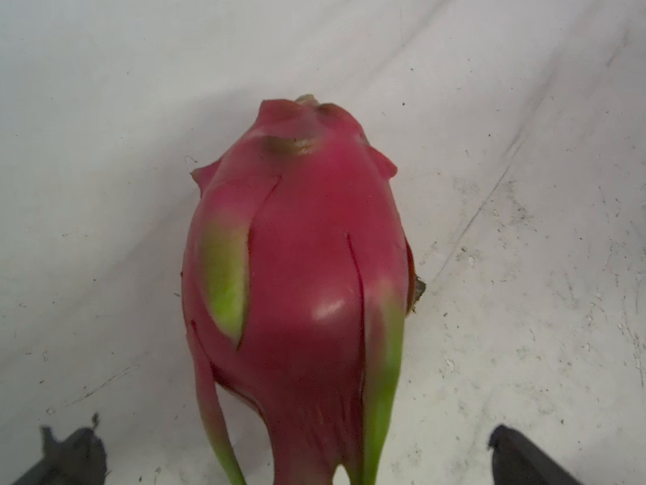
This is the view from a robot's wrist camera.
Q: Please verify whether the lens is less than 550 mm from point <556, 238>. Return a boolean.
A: true
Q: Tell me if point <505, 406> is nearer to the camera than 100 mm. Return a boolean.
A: false
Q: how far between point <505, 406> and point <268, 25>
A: 244 mm
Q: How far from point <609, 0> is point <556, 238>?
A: 206 mm
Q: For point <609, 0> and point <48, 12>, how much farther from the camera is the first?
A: 81 mm
